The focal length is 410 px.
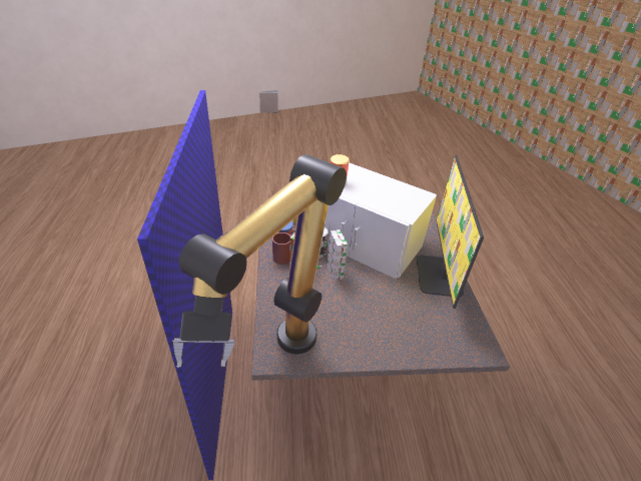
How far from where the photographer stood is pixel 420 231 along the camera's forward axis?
1632mm

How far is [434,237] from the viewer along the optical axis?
1847 mm

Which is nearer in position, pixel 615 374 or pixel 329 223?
pixel 329 223

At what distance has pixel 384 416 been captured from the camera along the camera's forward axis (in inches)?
77.65

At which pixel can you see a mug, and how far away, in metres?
(279, 250), 1.606 metres

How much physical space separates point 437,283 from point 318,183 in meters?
0.82

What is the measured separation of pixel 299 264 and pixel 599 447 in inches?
71.37

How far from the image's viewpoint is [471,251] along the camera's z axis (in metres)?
1.27

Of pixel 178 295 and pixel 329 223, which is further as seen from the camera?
pixel 329 223

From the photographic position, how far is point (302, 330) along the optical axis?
1.30 m

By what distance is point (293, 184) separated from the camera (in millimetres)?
1002

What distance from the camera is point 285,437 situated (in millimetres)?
1868

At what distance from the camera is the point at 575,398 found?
82.90 inches

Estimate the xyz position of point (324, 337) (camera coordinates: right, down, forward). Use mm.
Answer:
(12, 330, 1388)

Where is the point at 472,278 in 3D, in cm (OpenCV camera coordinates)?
(102.9, 25.5, 276.1)

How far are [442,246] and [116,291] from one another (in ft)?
6.42

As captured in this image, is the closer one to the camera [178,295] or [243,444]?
[178,295]

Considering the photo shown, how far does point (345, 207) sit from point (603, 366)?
183.2cm

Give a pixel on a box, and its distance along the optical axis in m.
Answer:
(337,255), 1.514 m

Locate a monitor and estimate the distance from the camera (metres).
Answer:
(454, 242), 1.471 metres
